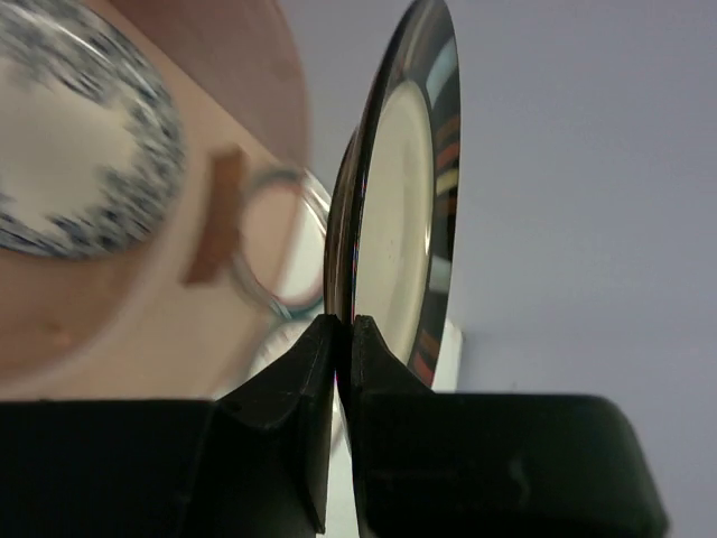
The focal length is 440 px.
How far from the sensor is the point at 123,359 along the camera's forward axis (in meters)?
0.391

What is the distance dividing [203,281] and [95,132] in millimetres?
169

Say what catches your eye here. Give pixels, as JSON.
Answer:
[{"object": "plate", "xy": [394, 214]}]

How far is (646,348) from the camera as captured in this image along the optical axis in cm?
78.0

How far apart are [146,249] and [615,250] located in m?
0.554

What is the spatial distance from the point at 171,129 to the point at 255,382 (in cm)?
42.3

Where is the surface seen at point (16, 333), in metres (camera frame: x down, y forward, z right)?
(0.044, 0.328, -0.262)

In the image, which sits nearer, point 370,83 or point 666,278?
point 370,83

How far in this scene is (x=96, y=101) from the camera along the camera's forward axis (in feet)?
1.233

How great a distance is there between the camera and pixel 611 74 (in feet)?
1.183

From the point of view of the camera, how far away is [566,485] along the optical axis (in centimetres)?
3.0

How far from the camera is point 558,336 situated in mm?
828

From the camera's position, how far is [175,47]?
0.421 m

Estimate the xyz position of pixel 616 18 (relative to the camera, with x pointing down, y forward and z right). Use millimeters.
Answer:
(-192, 323, 191)

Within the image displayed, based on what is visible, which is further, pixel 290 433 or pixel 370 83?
pixel 370 83

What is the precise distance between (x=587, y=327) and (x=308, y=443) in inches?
31.53

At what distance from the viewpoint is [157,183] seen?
42.1cm

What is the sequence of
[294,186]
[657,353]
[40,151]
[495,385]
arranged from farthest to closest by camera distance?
[495,385] → [657,353] → [294,186] → [40,151]
